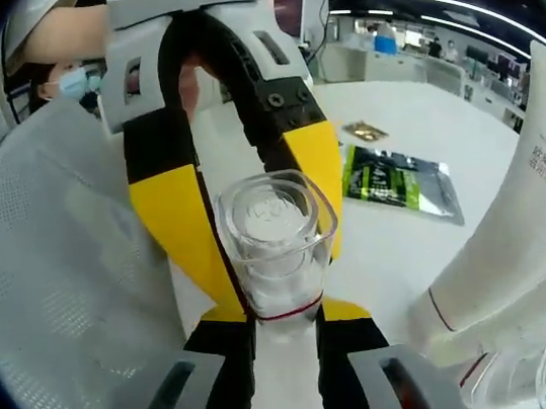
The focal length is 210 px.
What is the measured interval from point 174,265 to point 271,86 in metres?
0.178

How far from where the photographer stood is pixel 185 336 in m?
0.135

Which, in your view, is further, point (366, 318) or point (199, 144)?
point (199, 144)

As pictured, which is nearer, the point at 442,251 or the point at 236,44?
the point at 236,44

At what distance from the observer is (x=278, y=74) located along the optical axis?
0.231 feet

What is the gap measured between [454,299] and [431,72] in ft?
7.251

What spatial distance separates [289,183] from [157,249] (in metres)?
0.194

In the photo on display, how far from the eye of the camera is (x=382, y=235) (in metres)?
0.182

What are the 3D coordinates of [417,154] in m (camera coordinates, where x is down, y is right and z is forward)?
(-0.080, 0.226, 0.275)

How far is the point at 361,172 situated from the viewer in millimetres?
251

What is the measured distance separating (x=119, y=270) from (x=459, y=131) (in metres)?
0.679

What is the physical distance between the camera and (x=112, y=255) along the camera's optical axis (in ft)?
0.641

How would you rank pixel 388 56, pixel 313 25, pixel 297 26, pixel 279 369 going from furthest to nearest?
1. pixel 313 25
2. pixel 388 56
3. pixel 297 26
4. pixel 279 369

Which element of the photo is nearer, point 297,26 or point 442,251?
point 442,251

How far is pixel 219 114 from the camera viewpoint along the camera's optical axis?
45.4cm

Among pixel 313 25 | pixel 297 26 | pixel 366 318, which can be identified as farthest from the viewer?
pixel 313 25

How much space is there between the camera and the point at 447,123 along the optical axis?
1.229ft

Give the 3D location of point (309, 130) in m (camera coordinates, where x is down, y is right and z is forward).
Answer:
(-0.025, 0.012, 0.068)

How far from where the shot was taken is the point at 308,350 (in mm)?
121

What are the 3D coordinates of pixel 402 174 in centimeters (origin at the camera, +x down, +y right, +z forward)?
(-3.9, 16.6, 23.9)

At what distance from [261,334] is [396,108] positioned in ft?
1.761

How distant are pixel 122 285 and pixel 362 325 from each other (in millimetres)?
216

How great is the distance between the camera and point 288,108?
0.223 ft
